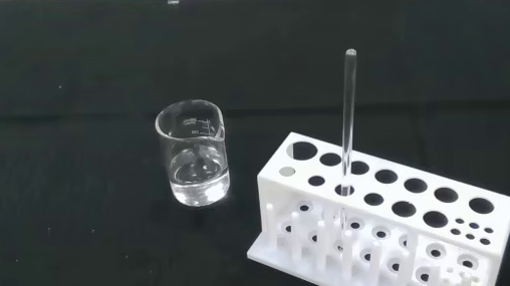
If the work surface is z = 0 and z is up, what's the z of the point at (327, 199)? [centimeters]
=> 8
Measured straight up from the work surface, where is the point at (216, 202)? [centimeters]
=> 0
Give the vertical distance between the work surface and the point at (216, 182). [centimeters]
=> 3
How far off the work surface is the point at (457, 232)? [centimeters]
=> 9
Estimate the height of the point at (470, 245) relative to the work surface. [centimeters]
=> 9
